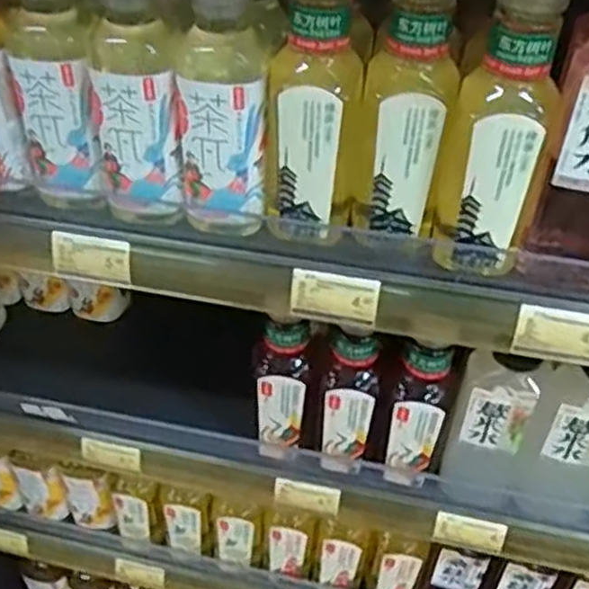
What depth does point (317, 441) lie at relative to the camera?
0.700m

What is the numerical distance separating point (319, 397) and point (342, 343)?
7.1cm

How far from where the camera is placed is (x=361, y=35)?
526 mm

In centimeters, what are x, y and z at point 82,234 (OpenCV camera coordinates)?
(-17.7, -5.0, 59.2)

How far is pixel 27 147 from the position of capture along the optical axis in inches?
21.80

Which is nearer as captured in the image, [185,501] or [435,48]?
[435,48]

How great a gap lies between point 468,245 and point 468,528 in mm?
335

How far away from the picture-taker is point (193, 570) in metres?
0.915

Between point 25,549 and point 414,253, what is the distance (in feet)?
2.444

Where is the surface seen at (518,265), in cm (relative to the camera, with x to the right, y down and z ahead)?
(16.4, -2.1, 52.8)

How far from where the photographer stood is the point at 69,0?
49.5cm

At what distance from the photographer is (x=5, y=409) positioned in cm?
77.7

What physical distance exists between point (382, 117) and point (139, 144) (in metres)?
0.175

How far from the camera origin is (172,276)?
581 mm

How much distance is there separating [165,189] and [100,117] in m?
0.070

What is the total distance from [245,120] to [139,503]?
0.557 meters

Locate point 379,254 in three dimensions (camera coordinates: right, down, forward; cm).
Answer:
(6.4, -3.1, 54.3)

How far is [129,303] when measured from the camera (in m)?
0.882

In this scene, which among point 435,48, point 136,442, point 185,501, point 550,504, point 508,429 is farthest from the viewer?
point 185,501

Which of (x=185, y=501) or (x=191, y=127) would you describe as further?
(x=185, y=501)

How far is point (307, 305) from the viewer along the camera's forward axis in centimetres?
55.0

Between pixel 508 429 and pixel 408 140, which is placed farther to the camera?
pixel 508 429

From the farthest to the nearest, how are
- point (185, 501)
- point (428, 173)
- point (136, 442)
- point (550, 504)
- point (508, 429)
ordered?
point (185, 501)
point (136, 442)
point (550, 504)
point (508, 429)
point (428, 173)
